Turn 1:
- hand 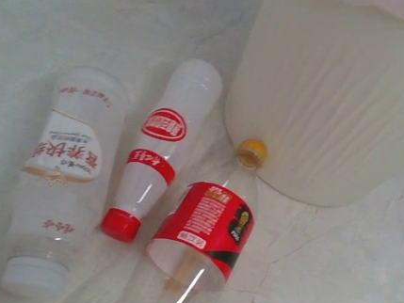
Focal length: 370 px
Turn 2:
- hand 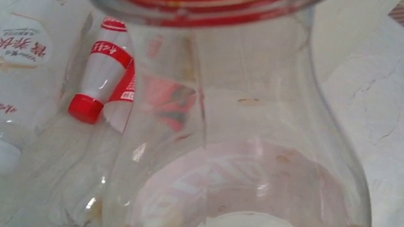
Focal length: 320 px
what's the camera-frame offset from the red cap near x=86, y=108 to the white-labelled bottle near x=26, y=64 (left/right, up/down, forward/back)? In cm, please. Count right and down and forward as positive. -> -3.4, -3.5, -3.4
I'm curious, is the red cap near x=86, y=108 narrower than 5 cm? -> Yes.
